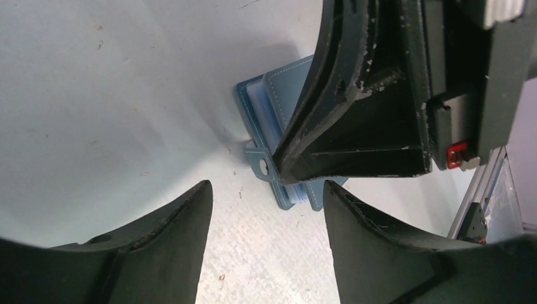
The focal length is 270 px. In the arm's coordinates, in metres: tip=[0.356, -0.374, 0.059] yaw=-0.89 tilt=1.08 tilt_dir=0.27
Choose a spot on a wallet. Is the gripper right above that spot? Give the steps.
Wallet: pixel (279, 102)
Going straight down, the gripper lands at: (226, 182)
Offset right in the picture ≈ 0.022 m
Offset up in the picture ≈ 0.053 m
Picture right, in the arm's axes = (cos(yaw), sin(yaw)) = (cos(-0.89), sin(-0.89)) = (0.629, -0.777)
Picture up, in the arm's axes = (-sin(yaw), cos(yaw)) = (0.777, 0.629)
Move = offset right × picture right + offset up × picture up = 0.022 × (0.629, -0.777) + 0.053 × (0.777, 0.629) = (0.055, 0.016) m
New position = tip + move = (0.356, -0.374) + (0.055, 0.016) = (0.411, -0.358) m
Distance to move = √(0.055² + 0.016²) = 0.057 m
Lined up (within 0.02 m)? 0.057 ≥ 0.02, so no
